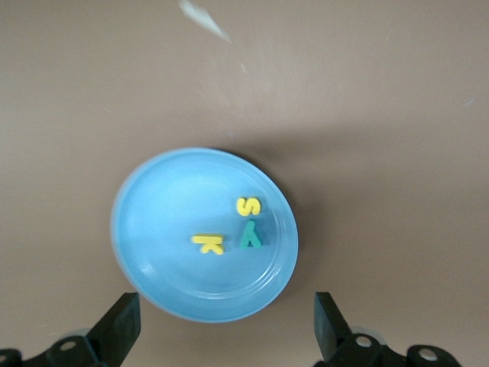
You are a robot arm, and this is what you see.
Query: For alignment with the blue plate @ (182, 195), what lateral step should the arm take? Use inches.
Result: Left 2.3 inches.
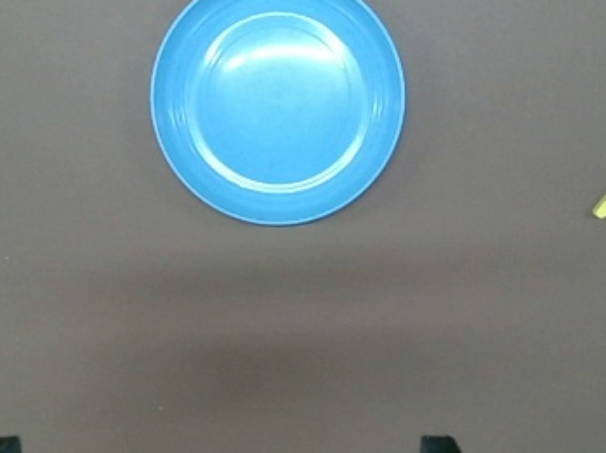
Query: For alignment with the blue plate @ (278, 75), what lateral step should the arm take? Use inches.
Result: Right 0.8 inches.
